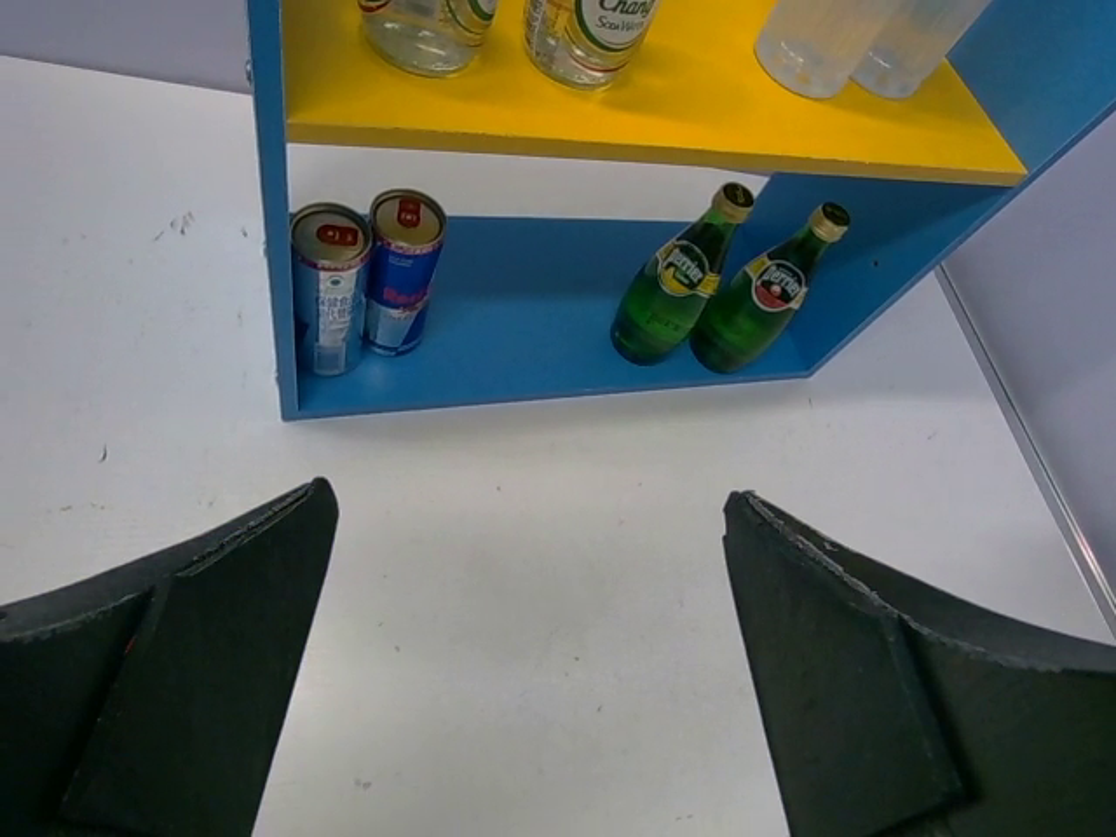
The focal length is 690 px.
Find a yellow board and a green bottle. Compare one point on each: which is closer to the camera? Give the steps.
Yellow board: pixel (694, 103), depth: about 39.0 cm
Green bottle: pixel (665, 300), depth: about 55.4 cm
Depths: 39.0 < 55.4
Answer: yellow board
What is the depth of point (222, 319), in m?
0.54
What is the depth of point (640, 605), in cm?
53.2
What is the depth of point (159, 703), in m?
0.08
